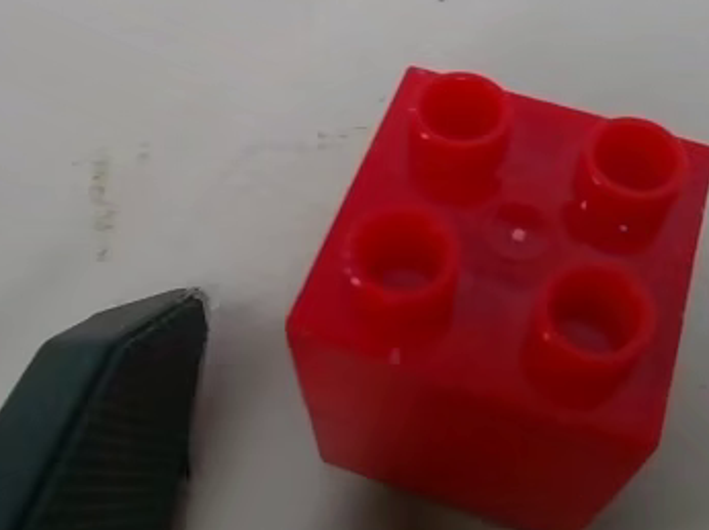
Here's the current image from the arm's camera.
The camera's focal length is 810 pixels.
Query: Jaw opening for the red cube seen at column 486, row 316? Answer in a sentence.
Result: To fit around the red cube seen at column 486, row 316, the fingers should spread 1.2 inches.
